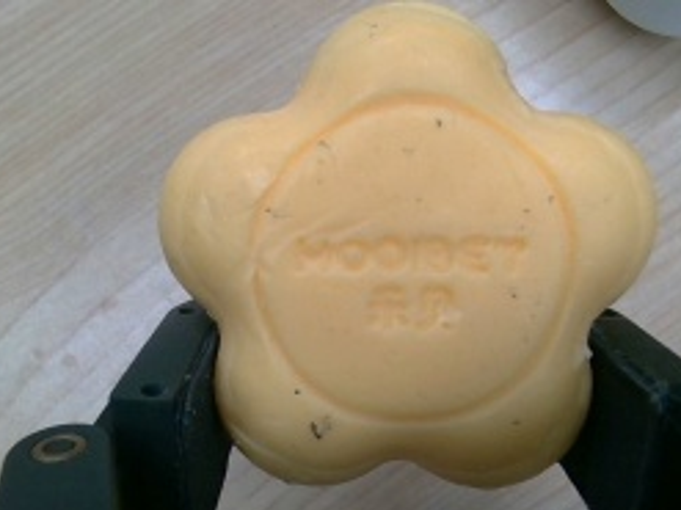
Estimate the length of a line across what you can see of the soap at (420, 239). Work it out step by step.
True span: about 5.1 cm
Edge pixels: (252, 460), (525, 103)
Span in the image = sqrt((525 - 252)^2 + (460 - 103)^2) = 449 px
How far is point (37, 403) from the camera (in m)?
0.154
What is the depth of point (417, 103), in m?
0.060
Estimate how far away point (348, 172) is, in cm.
6.0
